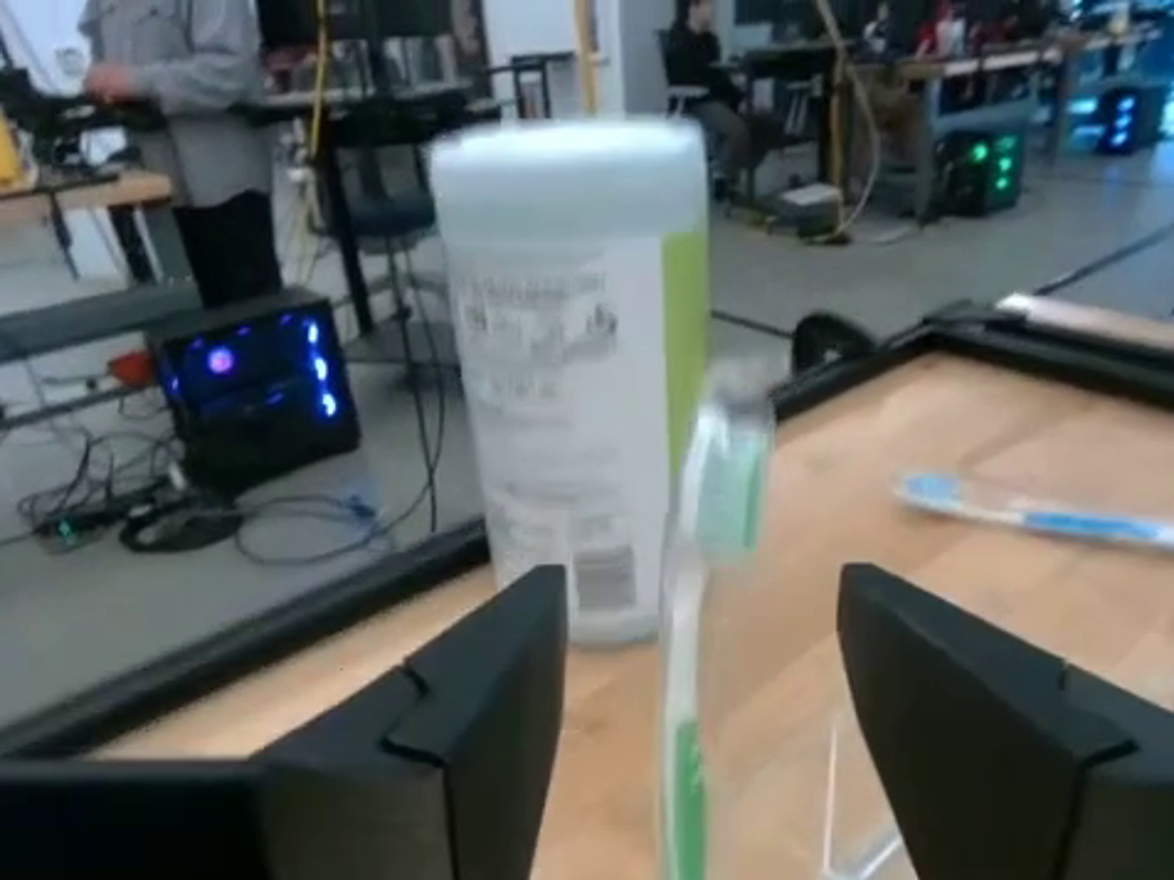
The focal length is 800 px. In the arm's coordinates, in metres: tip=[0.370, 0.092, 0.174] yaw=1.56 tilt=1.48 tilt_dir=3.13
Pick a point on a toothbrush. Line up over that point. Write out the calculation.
Toothbrush: at (933, 491)
Going straight down, the gripper lands: below the picture
Error right in the picture ≈ 0.156 m
Error up in the picture ≈ 0.300 m
Picture right, in the arm's axes = (cos(yaw), sin(yaw)) = (cos(1.56), sin(1.56)) = (0.011, 1.000)
Picture up, in the arm's axes = (-sin(yaw), cos(yaw)) = (-1.000, 0.011)
Move = error right × picture right + error up × picture up = 0.156 × (0.011, 1.000) + 0.300 × (-1.000, 0.011) = (-0.298, 0.159) m
Goal = tip + move = (0.370, 0.092) + (-0.298, 0.159) = (0.072, 0.251) m
Distance to move = √((-0.298)² + 0.159²) = 0.338 m
Lined up before moving (within 0.02 m)? 0.338 ≥ 0.02, so no
